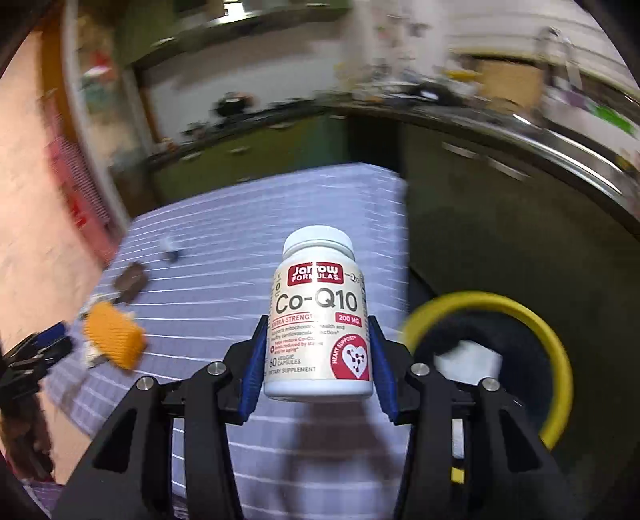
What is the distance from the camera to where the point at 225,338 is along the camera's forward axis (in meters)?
0.24

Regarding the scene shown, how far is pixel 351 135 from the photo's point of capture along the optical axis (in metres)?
1.26

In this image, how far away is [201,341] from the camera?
24.1 cm

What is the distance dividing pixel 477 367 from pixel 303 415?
0.24 m

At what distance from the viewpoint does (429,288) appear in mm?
1078

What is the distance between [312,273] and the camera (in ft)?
0.34

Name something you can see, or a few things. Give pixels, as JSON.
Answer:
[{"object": "yellow-rimmed bin", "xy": [533, 360]}]

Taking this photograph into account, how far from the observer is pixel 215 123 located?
170.7 cm

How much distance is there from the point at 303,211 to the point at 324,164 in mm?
1404

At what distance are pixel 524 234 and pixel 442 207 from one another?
34.8cm

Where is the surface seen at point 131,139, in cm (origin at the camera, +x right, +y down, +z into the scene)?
(-121.8, -79.9, 111.6)

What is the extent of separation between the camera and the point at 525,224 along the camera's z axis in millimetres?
441

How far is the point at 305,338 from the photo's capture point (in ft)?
0.29

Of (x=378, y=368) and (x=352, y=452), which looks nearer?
(x=378, y=368)

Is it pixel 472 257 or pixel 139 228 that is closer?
pixel 139 228

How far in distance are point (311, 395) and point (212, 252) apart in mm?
349

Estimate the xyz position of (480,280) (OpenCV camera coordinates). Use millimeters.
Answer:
(537, 64, 680)

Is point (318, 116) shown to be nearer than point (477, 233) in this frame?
No
